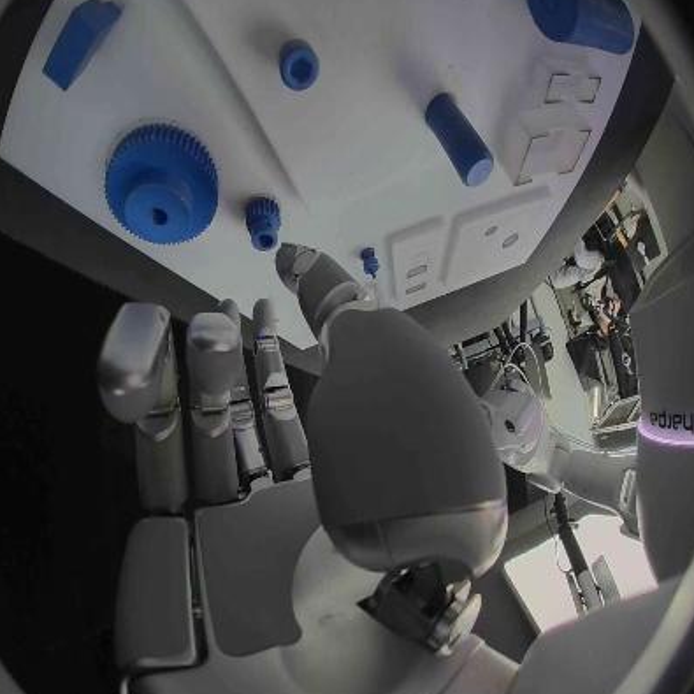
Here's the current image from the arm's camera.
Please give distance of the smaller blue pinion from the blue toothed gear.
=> 58mm
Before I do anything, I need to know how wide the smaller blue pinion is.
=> 19mm
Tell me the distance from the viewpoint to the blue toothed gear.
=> 84mm
